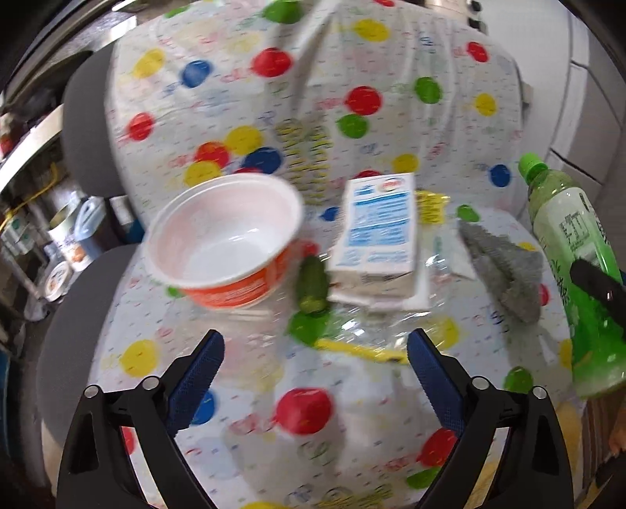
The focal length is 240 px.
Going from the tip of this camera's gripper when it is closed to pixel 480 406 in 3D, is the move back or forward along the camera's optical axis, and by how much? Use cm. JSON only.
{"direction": "back", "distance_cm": 7.8}

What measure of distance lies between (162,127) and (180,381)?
305mm

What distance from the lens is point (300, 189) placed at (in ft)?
1.08

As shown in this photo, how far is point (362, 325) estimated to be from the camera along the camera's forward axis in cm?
20.3

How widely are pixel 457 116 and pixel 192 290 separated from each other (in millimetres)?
409

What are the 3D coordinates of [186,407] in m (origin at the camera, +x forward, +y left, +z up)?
(0.069, 0.048, -0.052)

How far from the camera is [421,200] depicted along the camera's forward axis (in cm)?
24.1

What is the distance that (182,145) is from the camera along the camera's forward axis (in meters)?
0.24

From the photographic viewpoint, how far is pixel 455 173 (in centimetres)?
33.2

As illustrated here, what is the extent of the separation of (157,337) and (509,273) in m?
0.40

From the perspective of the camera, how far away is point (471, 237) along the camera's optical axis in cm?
27.6

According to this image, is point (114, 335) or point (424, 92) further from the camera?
point (424, 92)

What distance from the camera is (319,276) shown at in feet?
0.73

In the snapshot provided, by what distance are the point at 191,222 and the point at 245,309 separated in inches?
4.36

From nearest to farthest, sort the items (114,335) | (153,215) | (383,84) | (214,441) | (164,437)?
(164,437) → (214,441) → (114,335) → (383,84) → (153,215)

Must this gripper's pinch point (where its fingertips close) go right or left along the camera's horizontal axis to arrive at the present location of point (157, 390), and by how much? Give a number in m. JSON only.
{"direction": "left", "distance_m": 0.053}

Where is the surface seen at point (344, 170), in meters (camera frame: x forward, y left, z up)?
(0.318, -0.040, 0.135)

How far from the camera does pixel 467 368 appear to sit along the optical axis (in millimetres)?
179

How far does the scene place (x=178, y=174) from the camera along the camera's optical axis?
0.895 ft

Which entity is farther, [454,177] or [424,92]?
[454,177]

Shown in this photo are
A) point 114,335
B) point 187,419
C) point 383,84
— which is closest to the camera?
point 187,419

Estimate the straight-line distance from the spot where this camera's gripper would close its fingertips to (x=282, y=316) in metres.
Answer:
0.09

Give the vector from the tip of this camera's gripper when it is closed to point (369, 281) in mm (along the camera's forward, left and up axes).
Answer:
(47, -41, 23)

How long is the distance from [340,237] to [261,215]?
0.10 meters

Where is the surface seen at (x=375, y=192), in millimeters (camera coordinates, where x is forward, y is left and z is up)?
(207, -54, 67)

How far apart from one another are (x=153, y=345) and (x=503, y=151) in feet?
1.91

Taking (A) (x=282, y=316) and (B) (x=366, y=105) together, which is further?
(B) (x=366, y=105)
